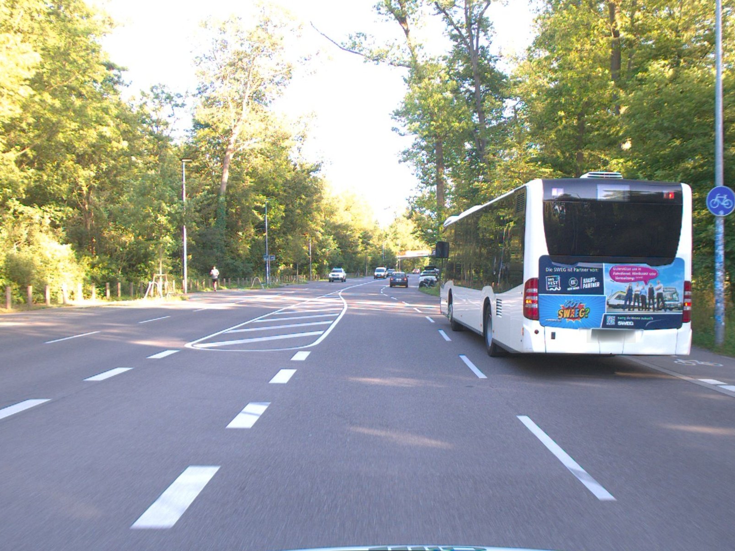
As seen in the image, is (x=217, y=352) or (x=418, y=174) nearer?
(x=217, y=352)

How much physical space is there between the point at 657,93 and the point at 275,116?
64790 mm

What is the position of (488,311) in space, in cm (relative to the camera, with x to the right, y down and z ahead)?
(234, 66, 1433)

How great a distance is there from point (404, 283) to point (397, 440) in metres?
61.7

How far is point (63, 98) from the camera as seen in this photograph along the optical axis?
29119 millimetres

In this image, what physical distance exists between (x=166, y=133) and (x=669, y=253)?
6927 centimetres

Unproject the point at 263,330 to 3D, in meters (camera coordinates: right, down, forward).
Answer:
(-2.78, 1.42, 20.09)

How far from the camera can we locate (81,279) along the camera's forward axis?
36735 mm

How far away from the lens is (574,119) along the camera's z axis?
4727cm

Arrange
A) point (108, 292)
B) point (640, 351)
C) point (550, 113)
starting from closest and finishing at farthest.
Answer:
point (640, 351) → point (108, 292) → point (550, 113)

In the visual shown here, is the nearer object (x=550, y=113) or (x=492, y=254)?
(x=492, y=254)

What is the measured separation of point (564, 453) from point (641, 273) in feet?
14.1

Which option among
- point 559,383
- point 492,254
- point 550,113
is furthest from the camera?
point 550,113

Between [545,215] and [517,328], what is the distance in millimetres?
2173

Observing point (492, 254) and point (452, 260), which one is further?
point (452, 260)

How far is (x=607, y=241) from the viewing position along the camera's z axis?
10.1 metres

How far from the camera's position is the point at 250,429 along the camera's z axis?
7.59 meters

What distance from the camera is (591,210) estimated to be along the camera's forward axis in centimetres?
1004

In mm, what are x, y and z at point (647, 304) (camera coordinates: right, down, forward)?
(3824, 381, 10031)

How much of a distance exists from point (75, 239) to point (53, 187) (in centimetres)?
302

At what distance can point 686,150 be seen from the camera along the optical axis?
17581mm

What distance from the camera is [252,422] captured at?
789cm

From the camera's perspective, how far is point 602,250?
999 centimetres
